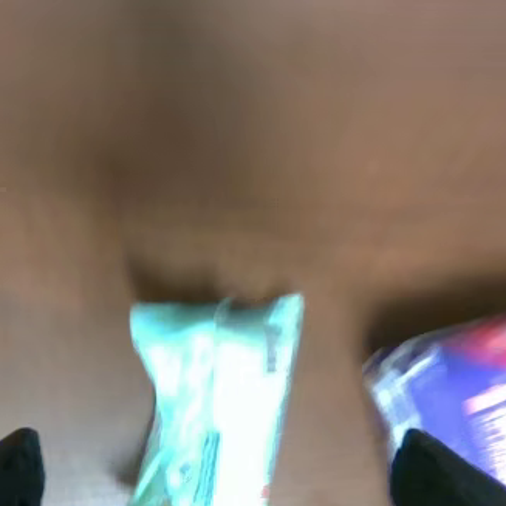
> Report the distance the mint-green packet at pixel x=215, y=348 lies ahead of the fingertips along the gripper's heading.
Around 0.094 m forward.
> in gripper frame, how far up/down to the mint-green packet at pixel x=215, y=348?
It's 0.039 m down.
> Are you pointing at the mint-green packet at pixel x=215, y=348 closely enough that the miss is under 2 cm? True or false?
False.
